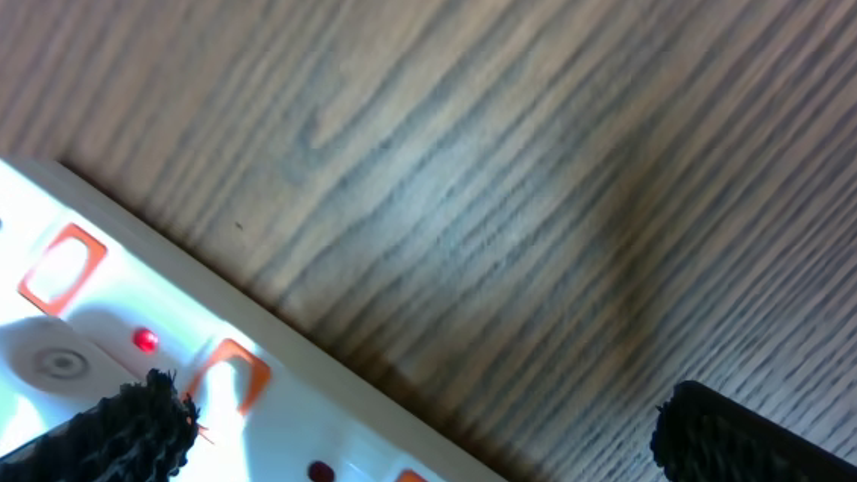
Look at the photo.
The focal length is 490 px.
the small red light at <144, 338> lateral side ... left
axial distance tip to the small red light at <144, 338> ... 2.5 centimetres
